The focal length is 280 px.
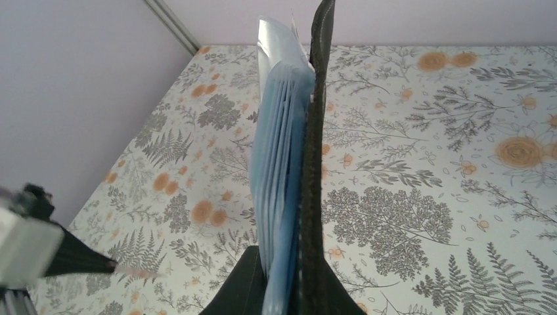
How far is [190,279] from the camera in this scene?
421 millimetres

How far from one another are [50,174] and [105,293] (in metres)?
0.33

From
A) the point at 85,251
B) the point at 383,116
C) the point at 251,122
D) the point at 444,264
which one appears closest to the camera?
the point at 85,251

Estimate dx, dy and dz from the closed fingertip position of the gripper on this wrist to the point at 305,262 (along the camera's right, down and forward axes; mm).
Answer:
(4, -11, -31)

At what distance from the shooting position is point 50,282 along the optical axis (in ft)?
1.87

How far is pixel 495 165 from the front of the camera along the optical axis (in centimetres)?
31.4

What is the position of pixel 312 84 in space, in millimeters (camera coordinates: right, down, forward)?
(10, -22, 83)

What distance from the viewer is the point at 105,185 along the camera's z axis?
2.152 ft

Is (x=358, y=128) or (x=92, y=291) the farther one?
(x=92, y=291)

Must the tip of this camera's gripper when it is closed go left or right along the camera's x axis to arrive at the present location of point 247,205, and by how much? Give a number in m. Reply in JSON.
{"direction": "left", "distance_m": 0.053}

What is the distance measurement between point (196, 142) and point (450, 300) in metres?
0.49

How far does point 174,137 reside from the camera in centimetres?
62.4

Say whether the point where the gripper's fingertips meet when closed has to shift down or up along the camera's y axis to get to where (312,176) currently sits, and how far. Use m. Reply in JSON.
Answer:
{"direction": "up", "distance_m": 0.030}

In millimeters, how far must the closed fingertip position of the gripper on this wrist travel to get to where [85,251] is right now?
262

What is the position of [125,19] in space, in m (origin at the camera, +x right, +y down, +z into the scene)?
(-0.368, -0.335, 0.664)

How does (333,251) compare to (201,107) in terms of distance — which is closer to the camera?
(333,251)

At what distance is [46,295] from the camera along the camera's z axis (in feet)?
1.82

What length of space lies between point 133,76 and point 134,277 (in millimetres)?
492

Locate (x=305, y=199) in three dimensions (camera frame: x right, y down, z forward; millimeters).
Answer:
(6, 10, 70)

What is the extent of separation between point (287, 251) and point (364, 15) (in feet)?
1.59

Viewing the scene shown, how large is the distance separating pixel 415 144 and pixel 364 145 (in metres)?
0.07

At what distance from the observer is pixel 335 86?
18.99 inches

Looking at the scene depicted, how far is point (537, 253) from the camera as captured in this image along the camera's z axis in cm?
26.3

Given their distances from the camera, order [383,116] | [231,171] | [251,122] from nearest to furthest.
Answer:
[383,116] → [231,171] → [251,122]

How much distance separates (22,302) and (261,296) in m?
0.81

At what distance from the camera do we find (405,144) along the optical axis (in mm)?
375

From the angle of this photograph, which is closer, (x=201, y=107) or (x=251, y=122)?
(x=251, y=122)
